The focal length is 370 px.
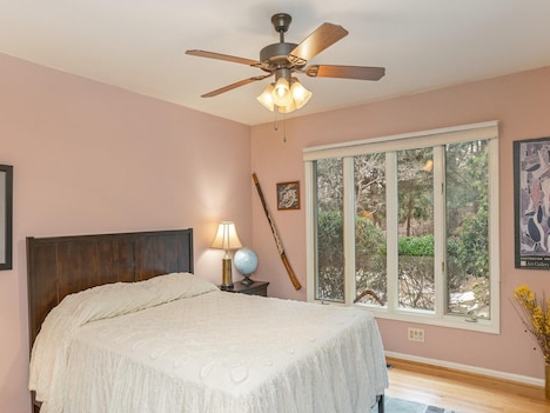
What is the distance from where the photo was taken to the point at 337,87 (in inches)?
134

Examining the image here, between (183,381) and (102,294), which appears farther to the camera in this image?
(102,294)

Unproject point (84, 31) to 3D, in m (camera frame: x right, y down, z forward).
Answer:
(-1.18, -1.07, 2.35)

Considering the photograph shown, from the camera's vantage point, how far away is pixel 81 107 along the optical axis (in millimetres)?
2997

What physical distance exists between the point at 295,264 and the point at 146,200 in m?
1.85

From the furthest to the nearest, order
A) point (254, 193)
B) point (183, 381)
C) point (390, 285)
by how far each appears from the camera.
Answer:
1. point (254, 193)
2. point (390, 285)
3. point (183, 381)

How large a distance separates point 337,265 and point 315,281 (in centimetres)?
33

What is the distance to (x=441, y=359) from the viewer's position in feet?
11.2

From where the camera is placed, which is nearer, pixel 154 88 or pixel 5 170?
pixel 5 170

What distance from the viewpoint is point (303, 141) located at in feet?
14.1

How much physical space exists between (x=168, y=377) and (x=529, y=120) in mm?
3297

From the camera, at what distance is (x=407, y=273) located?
145 inches

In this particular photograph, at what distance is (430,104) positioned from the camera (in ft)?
11.5

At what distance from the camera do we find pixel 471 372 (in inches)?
127

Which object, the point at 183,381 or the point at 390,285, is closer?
the point at 183,381

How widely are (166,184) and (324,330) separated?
2.22 m

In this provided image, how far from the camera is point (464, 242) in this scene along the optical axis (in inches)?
132

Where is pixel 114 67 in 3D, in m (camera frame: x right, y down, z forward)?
(-1.22, -1.05, 2.88)

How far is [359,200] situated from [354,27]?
2032mm

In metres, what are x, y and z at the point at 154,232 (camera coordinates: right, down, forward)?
(-1.12, 0.25, 3.43)

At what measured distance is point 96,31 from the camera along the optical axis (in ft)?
7.71

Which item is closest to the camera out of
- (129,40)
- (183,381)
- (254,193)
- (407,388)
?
(183,381)

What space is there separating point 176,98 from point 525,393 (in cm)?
395
